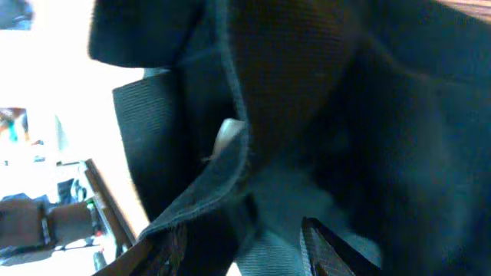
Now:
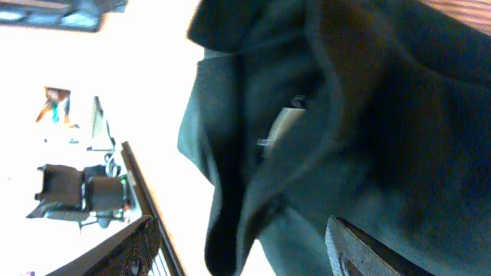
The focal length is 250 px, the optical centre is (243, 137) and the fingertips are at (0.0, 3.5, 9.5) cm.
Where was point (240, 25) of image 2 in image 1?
[175, 31]
